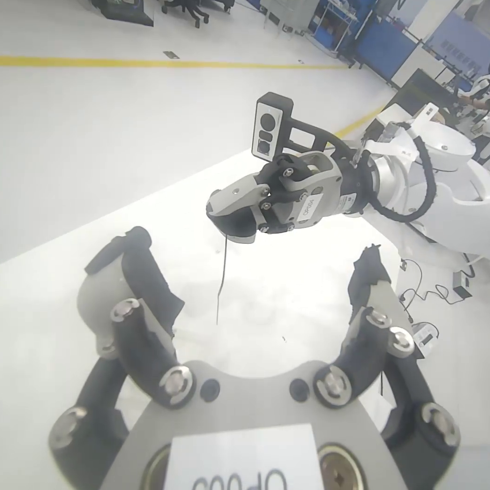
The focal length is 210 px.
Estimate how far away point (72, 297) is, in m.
0.297
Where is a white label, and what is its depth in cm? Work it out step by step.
Location: (274, 458)
Edge pixels: (170, 457), (317, 457)
Size in pixels = 317 - 170 = 147 px
Physical size: about 3.2 cm
Depth = focal length * physical size / size in pixels = 210 * 3.2 / 147 = 4.6 cm
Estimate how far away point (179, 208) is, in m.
0.442
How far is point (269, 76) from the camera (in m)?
2.790
